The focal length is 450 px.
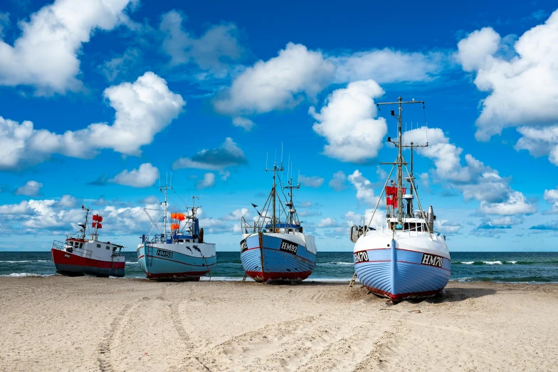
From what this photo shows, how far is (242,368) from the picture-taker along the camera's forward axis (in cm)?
934

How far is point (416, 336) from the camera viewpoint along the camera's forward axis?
12.6m

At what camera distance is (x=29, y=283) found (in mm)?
34625

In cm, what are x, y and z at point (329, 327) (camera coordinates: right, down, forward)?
(154, 434, 1377)

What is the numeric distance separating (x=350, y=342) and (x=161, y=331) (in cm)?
588

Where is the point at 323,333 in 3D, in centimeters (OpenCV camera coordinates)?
(127, 419, 1278)

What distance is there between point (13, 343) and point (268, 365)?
746cm

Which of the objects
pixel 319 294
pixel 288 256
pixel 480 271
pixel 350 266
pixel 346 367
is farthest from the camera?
pixel 350 266

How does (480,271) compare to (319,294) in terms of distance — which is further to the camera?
(480,271)

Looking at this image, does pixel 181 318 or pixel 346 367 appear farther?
pixel 181 318

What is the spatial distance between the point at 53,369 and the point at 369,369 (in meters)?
6.71

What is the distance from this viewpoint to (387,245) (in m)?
18.2

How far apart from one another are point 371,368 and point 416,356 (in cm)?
166

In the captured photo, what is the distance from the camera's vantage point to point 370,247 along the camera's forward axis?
19.0 metres

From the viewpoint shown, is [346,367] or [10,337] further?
[10,337]

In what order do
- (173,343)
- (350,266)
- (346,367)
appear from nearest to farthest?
(346,367) → (173,343) → (350,266)

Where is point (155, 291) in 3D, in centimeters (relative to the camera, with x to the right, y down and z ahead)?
(-785, 672, 2848)

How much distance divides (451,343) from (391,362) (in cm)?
294

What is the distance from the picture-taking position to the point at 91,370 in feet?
30.8

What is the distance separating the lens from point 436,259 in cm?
1864

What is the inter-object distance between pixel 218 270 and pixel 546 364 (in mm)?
54771

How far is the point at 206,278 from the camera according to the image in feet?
163

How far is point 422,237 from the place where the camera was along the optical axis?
61.3ft
